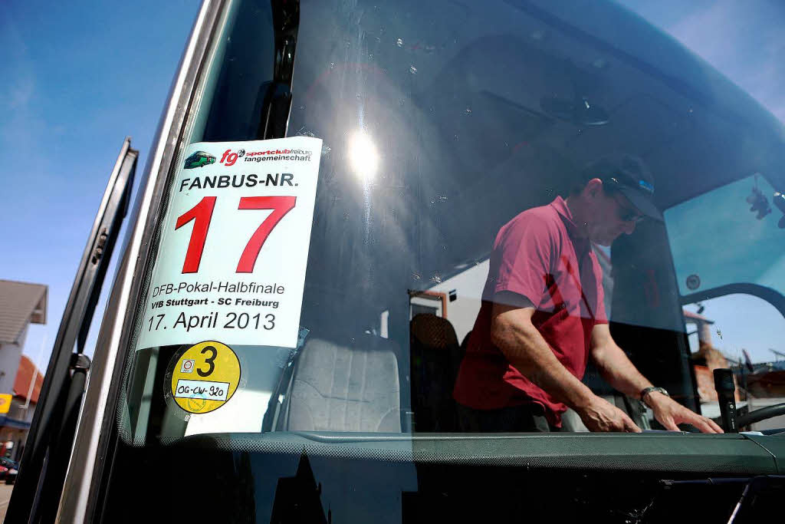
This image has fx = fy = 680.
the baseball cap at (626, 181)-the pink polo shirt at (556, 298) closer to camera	pink polo shirt
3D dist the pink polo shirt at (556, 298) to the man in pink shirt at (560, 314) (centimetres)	5
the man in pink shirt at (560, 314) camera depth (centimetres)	181
